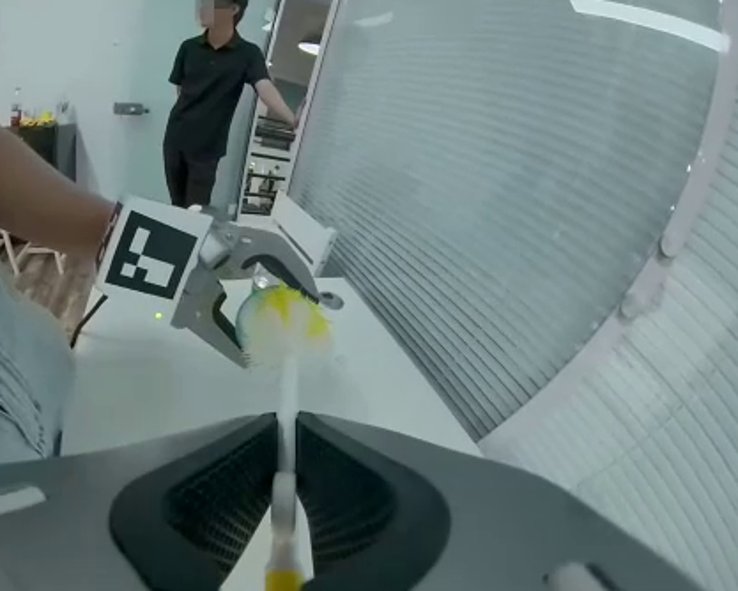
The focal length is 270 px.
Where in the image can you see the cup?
(252,319)

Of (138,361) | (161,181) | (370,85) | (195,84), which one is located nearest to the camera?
(138,361)

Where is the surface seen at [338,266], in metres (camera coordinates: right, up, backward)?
(-0.095, 0.095, -0.864)

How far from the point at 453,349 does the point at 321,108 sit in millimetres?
920

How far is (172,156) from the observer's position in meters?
1.03

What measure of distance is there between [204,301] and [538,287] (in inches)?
19.61

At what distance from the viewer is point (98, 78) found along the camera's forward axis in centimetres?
74.8

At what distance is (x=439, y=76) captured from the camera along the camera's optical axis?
1.693ft

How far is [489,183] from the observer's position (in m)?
0.49

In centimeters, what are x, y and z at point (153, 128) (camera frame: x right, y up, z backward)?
(-129.7, 108.8, -113.1)

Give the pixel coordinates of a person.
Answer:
(209, 94)

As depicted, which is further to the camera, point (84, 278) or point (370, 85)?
point (84, 278)

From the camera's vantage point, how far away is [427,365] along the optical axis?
631mm

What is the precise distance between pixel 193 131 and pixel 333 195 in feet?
2.87

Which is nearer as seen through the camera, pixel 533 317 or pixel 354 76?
pixel 533 317

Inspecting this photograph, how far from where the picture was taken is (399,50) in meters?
0.58

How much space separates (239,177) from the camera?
171.5cm

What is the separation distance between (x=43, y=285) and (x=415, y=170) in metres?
2.00

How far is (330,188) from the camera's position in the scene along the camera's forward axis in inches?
34.22

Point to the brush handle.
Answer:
(276, 581)
